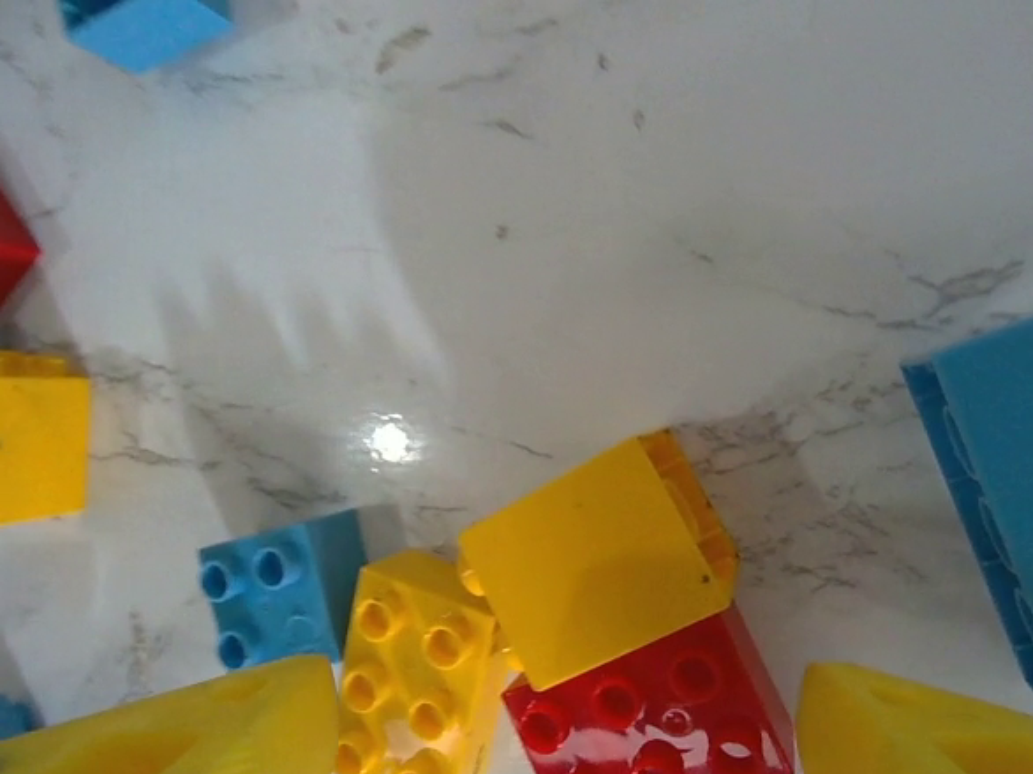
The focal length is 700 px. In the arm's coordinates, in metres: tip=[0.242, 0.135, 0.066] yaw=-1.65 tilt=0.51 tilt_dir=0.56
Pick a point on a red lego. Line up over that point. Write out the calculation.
Red lego: pixel (676, 727)
Going straight down, the gripper lands at: (616, 639)
Gap right in the picture ≈ 0.008 m
Gap up in the picture ≈ -0.018 m
Picture right, in the arm's axes = (cos(yaw), sin(yaw)) = (cos(-1.65), sin(-1.65)) = (-0.079, -0.997)
Picture up, in the arm's axes = (-sin(yaw), cos(yaw)) = (0.997, -0.079)
Move = gap right × picture right + gap up × picture up = 0.008 × (-0.079, -0.997) + (-0.018) × (0.997, -0.079) = (-0.019, -0.007) m
Goal = tip + move = (0.242, 0.135) + (-0.019, -0.007) = (0.223, 0.128) m
Distance to move = √((-0.019)² + (-0.007)²) = 0.02025 m
Lined up already (within 0.02 m)? 0.02025 ≥ 0.02, so no
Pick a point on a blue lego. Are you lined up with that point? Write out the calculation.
Blue lego: pixel (1016, 404)
Going straight down, the gripper lands at: (616, 639)
Gap right in the picture ≈ 0.058 m
Gap up in the picture ≈ 0.040 m
Picture right, in the arm's axes = (cos(yaw), sin(yaw)) = (cos(-1.65), sin(-1.65)) = (-0.079, -0.997)
Picture up, in the arm's axes = (-sin(yaw), cos(yaw)) = (0.997, -0.079)
Move = gap right × picture right + gap up × picture up = 0.058 × (-0.079, -0.997) + 0.040 × (0.997, -0.079) = (0.035, -0.061) m
Goal = tip + move = (0.242, 0.135) + (0.035, -0.061) = (0.277, 0.074) m
Distance to move = √(0.035² + (-0.061)²) = 0.070 m
Lined up (within 0.02 m)? 0.070 ≥ 0.02, so no
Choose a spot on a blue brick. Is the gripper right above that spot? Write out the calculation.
Blue brick: pixel (138, 36)
Going straight down, the gripper lands at: (616, 639)
Gap right in the picture ≈ -0.118 m
Gap up in the picture ≈ 0.126 m
Picture right, in the arm's axes = (cos(yaw), sin(yaw)) = (cos(-1.65), sin(-1.65)) = (-0.079, -0.997)
Picture up, in the arm's axes = (-sin(yaw), cos(yaw)) = (0.997, -0.079)
Move = gap right × picture right + gap up × picture up = -0.118 × (-0.079, -0.997) + 0.126 × (0.997, -0.079) = (0.135, 0.108) m
Goal = tip + move = (0.242, 0.135) + (0.135, 0.108) = (0.377, 0.243) m
Distance to move = √(0.135² + 0.108²) = 0.173 m
Lined up (within 0.02 m)? 0.173 ≥ 0.02, so no
